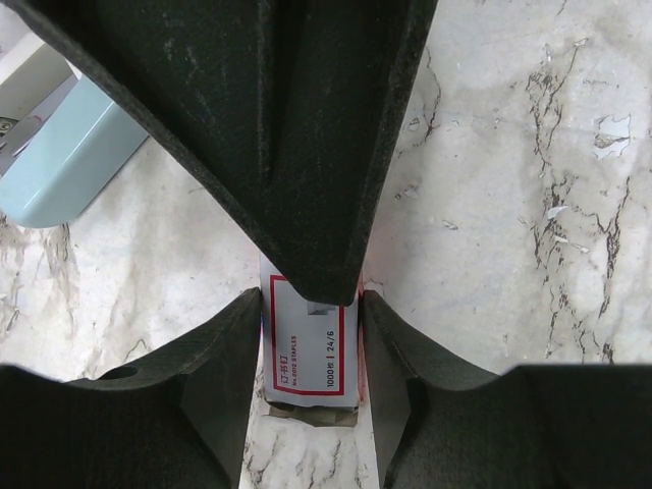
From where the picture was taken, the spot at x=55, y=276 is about 182 mm away.
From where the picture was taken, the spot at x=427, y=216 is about 146 mm away.
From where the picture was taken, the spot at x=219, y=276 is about 165 mm away.
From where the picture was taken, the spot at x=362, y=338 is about 148 mm away.
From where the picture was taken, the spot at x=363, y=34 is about 67 mm away.
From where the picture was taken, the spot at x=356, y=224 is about 85 mm away.
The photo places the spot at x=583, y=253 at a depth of 137 mm.
